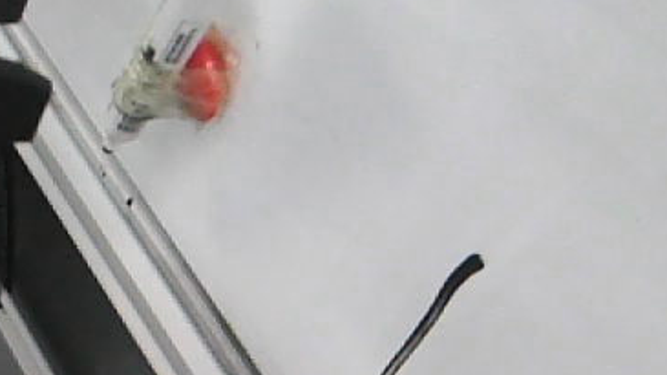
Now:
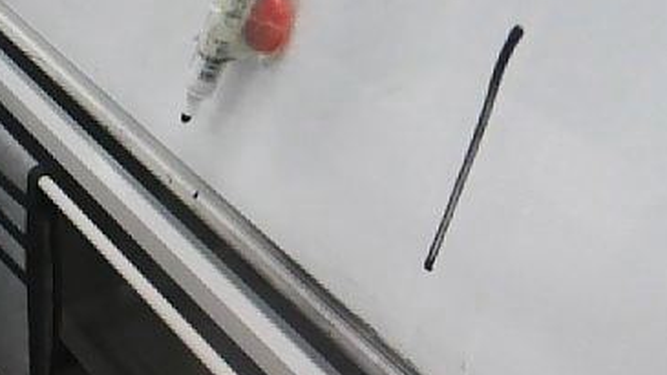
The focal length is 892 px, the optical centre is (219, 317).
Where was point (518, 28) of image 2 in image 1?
[477, 257]
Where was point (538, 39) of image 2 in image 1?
[503, 281]
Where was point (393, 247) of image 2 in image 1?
[323, 374]
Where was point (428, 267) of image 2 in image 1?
out of view
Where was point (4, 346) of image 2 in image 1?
out of view
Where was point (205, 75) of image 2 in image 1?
[124, 127]
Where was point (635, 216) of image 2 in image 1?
out of view
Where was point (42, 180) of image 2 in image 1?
out of view
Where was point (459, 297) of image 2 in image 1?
out of view
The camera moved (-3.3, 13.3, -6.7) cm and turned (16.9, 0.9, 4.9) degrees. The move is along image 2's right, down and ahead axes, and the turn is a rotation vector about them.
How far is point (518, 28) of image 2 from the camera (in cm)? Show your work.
Match in image 1: (477, 257)
Lens distortion: small
Corrected for the turn = (477, 257) rotated by (-16.9, -0.9, -4.9) degrees = (472, 501)
Shift in y = 501 - 28 = 473 px
Pixels from centre = 501 - 317 = 184 px
Depth = (focal length · move down - pixels from centre · move ahead) / shift = (892 · 13.3 - 184 · (-6.7)) / 473 = (11863.6 - (-1232.8)) / 473 = 13096.4 / 473 = 27.7 cm
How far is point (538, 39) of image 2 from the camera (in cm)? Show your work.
Match in image 1: (503, 281)
Lens distortion: small
Corrected for the turn = (503, 281) rotated by (-16.9, -0.9, -4.9) degrees = (503, 524)
Shift in y = 524 - 39 = 485 px
Pixels from centre = 524 - 317 = 207 px
Depth = (focal length · move down - pixels from centre · move ahead) / shift = (892 · 13.3 - 207 · (-6.7)) / 485 = (11863.6 - (-1386.9)) / 485 = 13250.5 / 485 = 27.3 cm
